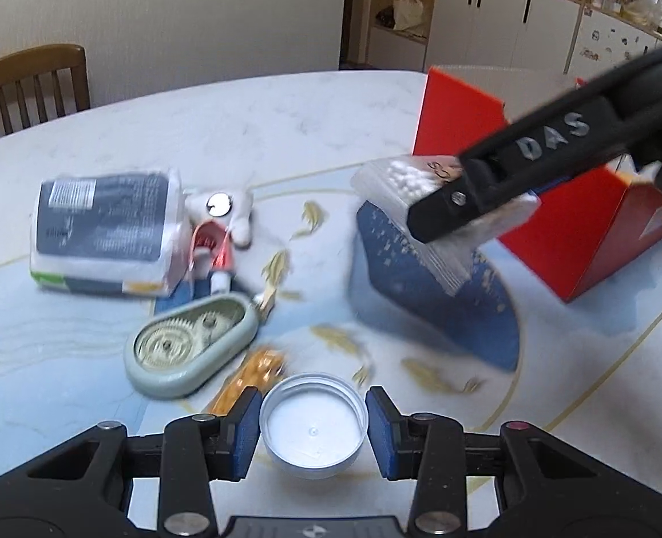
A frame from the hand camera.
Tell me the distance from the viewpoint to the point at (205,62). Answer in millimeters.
1155 millimeters

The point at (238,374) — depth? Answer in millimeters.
210 millimeters

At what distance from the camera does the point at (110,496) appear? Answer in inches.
2.6 inches

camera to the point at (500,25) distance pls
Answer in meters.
1.949 meters

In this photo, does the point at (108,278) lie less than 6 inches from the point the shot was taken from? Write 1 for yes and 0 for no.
0

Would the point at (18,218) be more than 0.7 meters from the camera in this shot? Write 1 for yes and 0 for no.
0

